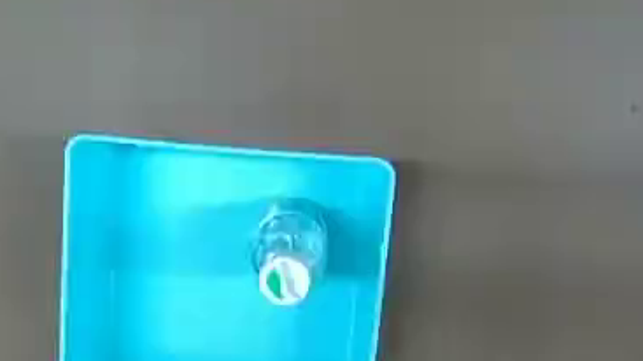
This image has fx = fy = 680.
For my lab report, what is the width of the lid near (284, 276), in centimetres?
Around 3 centimetres across.
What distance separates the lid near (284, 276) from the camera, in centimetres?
Approximately 43 centimetres.
